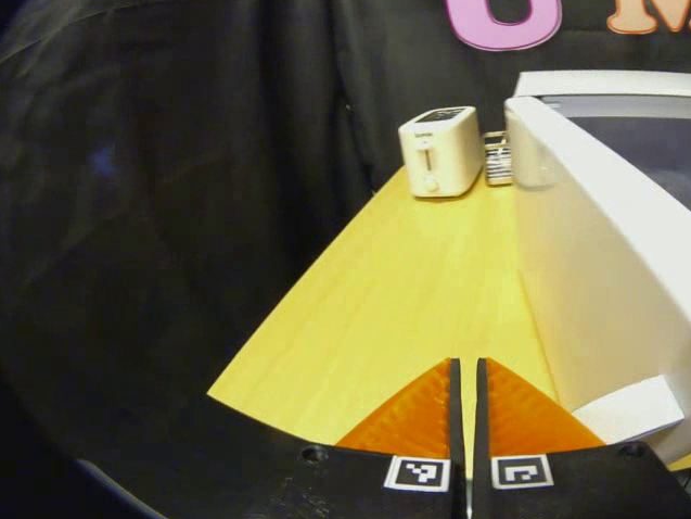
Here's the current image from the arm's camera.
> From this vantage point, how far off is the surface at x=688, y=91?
16.5 centimeters
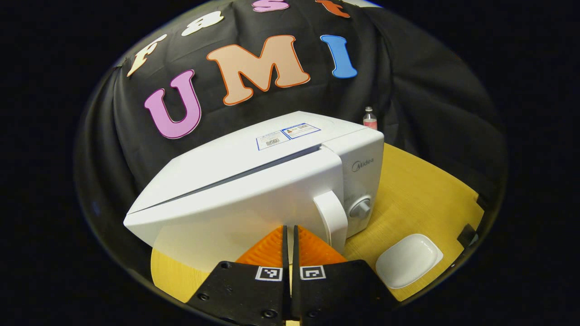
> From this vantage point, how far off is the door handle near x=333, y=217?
11.8 centimeters
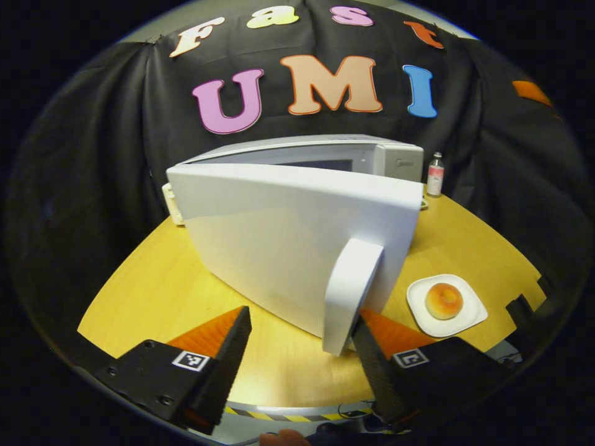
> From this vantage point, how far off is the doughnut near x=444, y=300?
21.5 centimeters
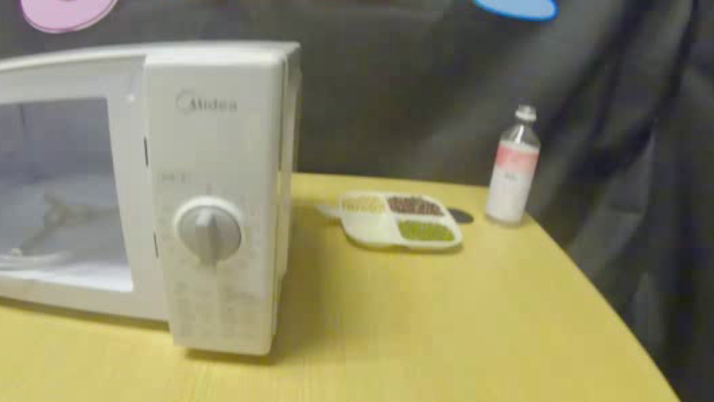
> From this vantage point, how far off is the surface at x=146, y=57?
22.2 centimeters
